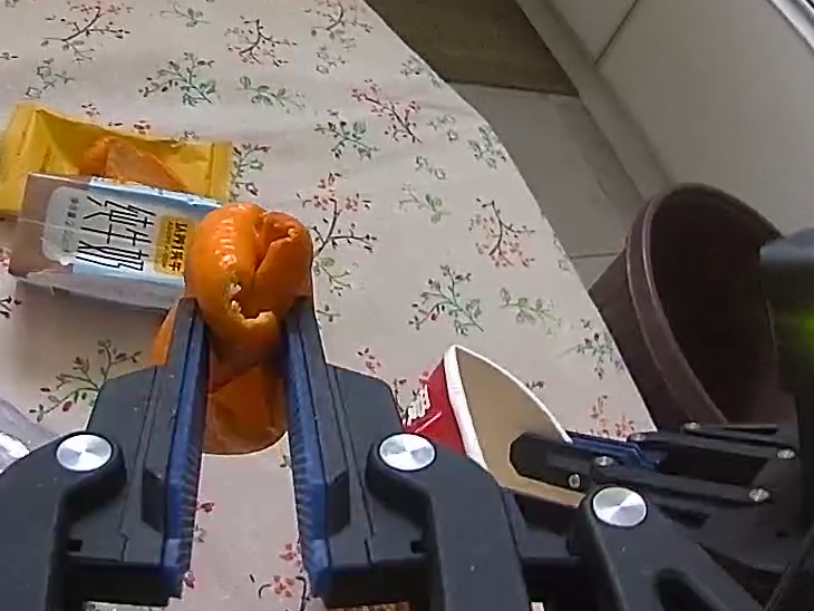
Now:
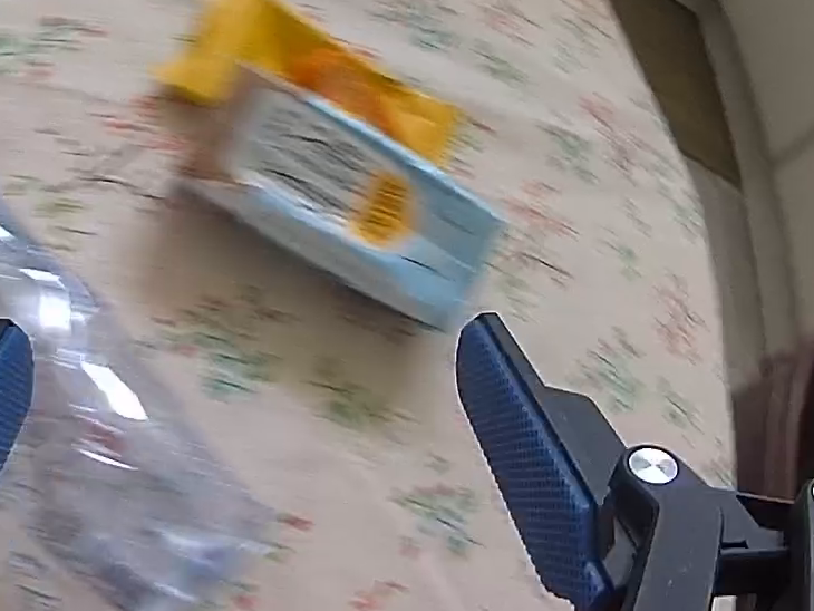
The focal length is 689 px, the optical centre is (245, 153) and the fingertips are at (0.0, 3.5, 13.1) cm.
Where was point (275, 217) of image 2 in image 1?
[95, 281]
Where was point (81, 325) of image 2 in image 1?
out of view
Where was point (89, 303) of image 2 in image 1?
out of view
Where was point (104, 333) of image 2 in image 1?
[6, 413]
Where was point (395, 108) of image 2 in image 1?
[171, 163]
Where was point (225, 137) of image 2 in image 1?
[42, 235]
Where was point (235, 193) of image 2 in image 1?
[63, 274]
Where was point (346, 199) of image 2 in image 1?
[144, 249]
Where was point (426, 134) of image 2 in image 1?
[201, 174]
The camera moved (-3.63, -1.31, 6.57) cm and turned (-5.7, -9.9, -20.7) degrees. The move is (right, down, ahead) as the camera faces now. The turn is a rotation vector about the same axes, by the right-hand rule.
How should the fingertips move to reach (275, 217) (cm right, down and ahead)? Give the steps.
Same point in image 1: (95, 281)
Lens distortion: too large to triangulate
Depth ≈ 24.4 cm
Right of the camera = (x - centre x) · depth / focal length = (275 - 245) · 24.4 / 689 = 1.1 cm
Down from the camera = (y - centre y) · depth / focal length = (217 - 153) · 24.4 / 689 = 2.3 cm
From the fingertips = (right, down, depth) - fingertips = (1.1, 2.3, 24.4) - (0.0, 3.5, 13.1) = (1.1, -1.2, 11.3) cm
If I closed now, would that point be between the fingertips? no
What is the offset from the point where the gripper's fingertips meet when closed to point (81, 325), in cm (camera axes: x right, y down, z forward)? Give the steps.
Same point in image 1: out of view, so can't triangulate
Depth ≈ 19.3 cm
Right of the camera ≈ -4.8 cm
Down from the camera ≈ 5.0 cm
From the fingertips = (right, down, depth) - fingertips = (-4.8, 5.0, 19.3) - (0.0, 3.5, 13.1) = (-4.8, 1.5, 6.2) cm
If I closed now, would that point be between the fingertips? no
